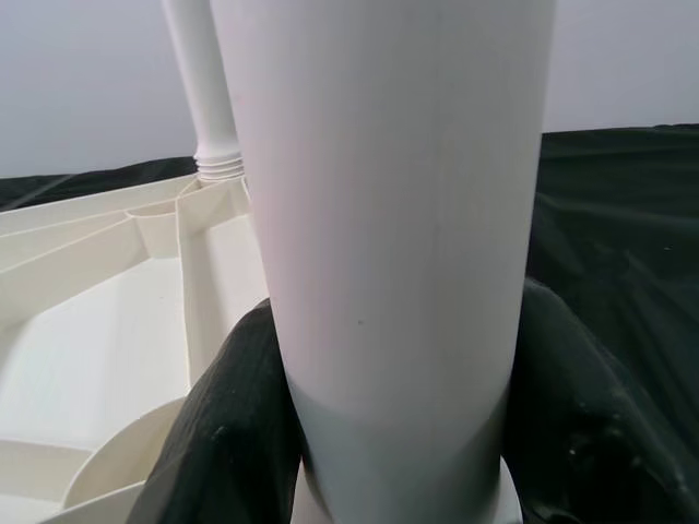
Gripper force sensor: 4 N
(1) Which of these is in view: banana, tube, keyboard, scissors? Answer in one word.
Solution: Tube
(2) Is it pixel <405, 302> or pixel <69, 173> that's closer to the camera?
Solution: Closer: pixel <405, 302>
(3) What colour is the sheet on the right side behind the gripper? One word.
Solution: Black
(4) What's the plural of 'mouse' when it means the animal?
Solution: The plural of 'mouse' is 'mice'.
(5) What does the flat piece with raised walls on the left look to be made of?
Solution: It looks like it's made of plastic.
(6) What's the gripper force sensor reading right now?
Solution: The gripper force sensor reads 4 N.
